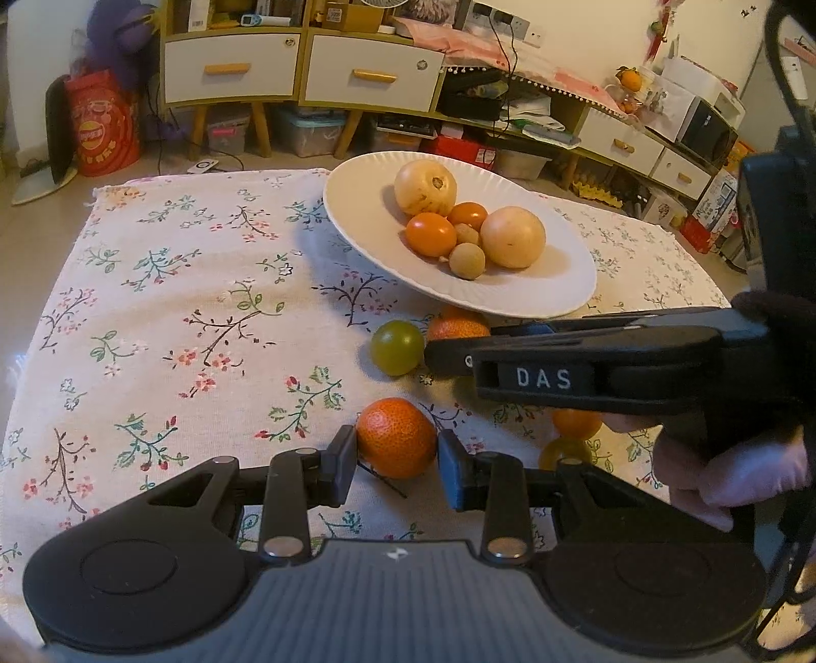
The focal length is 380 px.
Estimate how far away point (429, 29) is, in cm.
78.0
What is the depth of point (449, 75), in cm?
85.5
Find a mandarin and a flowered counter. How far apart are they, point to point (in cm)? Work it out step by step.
Mandarin: pixel (396, 436), depth ≈ 14.6 cm
Flowered counter: pixel (153, 316), depth ≈ 19.0 cm
Gap across the image ≈ 15.1 cm
Depth gap = 19.0 - 14.6 = 4.4 cm
Total distance = √(gap across the image² + depth gap²) = √(15.1² + 4.4²) = 15.7 cm
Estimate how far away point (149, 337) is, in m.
0.181
